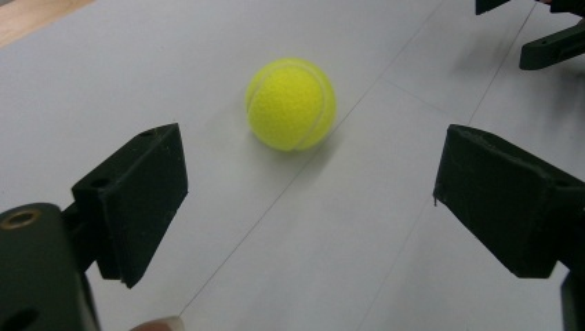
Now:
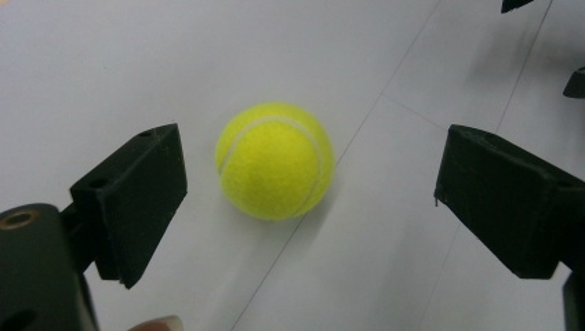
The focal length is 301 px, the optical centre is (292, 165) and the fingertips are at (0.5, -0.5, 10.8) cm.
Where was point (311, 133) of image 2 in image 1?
[318, 76]
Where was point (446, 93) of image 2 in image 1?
[434, 80]
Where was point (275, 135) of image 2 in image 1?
[291, 73]
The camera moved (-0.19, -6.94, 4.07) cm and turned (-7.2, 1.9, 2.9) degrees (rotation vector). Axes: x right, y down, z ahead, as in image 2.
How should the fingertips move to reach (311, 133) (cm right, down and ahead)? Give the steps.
In image 1: (318, 76)
Lens distortion: small
With the camera's turn undone = (318, 76) rotated by (7.2, -1.9, -2.9) degrees = (303, 32)
Parallax in y = 32 - 133 = -101 px
Pixels from centre = 32 - 165 = -133 px
Depth = (focal length · move down - pixels from centre · move ahead) / parallax = (301 · (-6.94) - (-133) · 4.07) / (-101) = (-2088.94 - (-541.31)) / (-101) = -1547.63 / (-101) = 15.3 cm
Right of the camera = (x - centre x) · depth / focal length = (311 - 292) · 15.3 / 301 = 1.0 cm
Down from the camera = (y - centre y) · depth / focal length = (133 - 165) · 15.3 / 301 = -1.6 cm
Offset = (right, down, depth) - fingertips = (1.0, -1.6, 15.3) - (0.5, -0.5, 10.8) = (0.5, -1.1, 4.5) cm
Would closing now pinch that exact spot? no
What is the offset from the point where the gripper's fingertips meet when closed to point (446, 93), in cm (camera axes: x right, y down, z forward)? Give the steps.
In image 1: (434, 80)
Lens distortion: small
With the camera's turn undone = (434, 80) rotated by (7.2, -1.9, -2.9) degrees = (423, 32)
Parallax in y = 32 - 93 = -61 px
Pixels from centre = 32 - 165 = -133 px
Depth = (focal length · move down - pixels from centre · move ahead) / parallax = (301 · (-6.94) - (-133) · 4.07) / (-61) = (-2088.94 - (-541.31)) / (-61) = -1547.63 / (-61) = 25.4 cm
Right of the camera ≈ 13.1 cm
Down from the camera ≈ -6.2 cm
Offset = (right, down, depth) - fingertips = (13.1, -6.2, 25.4) - (0.5, -0.5, 10.8) = (12.6, -5.7, 14.6) cm
Would closing now pinch that exact spot? no
